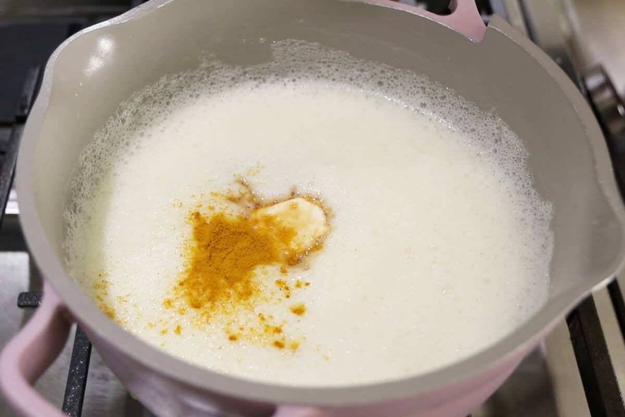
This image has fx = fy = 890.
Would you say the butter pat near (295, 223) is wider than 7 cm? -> no
